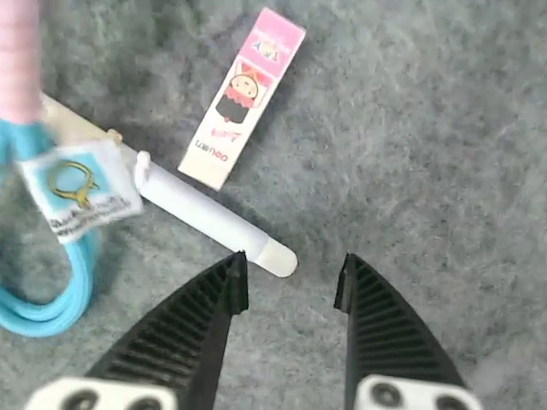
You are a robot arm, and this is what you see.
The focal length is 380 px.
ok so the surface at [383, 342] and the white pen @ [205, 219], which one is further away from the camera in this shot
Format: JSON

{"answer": "white pen @ [205, 219]"}

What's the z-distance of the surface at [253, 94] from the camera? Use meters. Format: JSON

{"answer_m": 0.128}

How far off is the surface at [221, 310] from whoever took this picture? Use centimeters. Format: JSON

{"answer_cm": 10.9}

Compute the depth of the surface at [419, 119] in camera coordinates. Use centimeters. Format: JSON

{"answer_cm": 15.1}

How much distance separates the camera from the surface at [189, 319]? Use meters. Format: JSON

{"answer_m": 0.098}

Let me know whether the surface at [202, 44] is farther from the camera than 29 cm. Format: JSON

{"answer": false}

